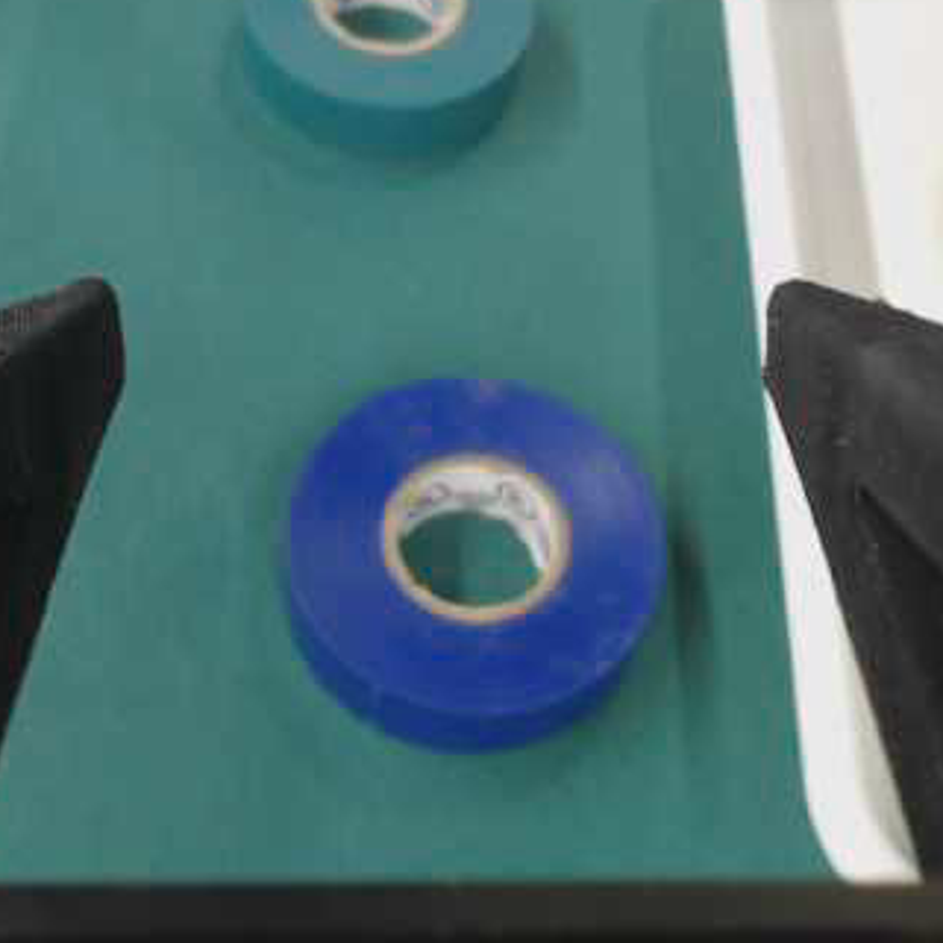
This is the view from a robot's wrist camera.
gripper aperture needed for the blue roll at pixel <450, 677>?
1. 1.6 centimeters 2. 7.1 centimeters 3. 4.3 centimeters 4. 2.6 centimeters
2
